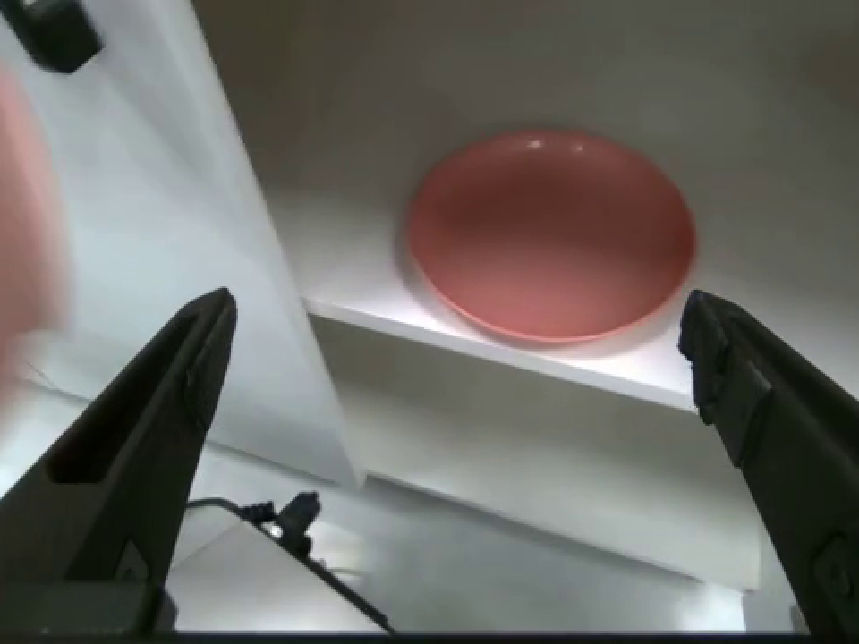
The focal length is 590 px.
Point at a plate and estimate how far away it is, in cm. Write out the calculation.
Pixel: (548, 233)
Endpoints: (403, 238), (697, 238)
Apparent span = 697 - 403 = 294 px
Physical span ≈ 16.0 cm
Distance = focal length · physical span / apparent span = 590 · 16.0 / 294 = 32.1 cm
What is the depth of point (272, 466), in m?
0.703
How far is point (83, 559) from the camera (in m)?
0.067
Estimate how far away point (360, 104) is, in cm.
42.1
